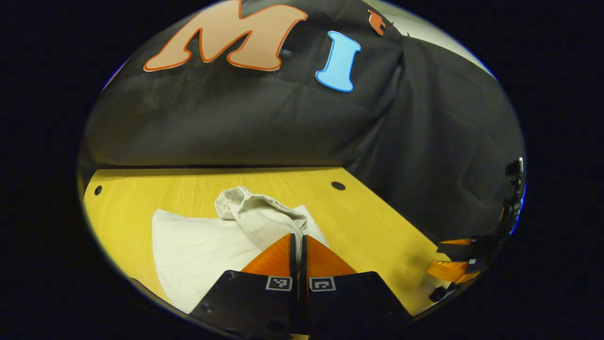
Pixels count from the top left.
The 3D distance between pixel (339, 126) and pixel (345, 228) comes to 38.6 cm.
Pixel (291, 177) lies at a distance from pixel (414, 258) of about 50.0 cm.
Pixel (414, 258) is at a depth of 26.6 cm.
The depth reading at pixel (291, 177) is 51.5 cm.
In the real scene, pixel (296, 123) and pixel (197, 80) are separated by 31.6 cm, point to point.
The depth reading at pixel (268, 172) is 50.1 cm.
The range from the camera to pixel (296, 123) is 43.4 cm.
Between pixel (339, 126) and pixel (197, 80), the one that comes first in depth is pixel (197, 80).
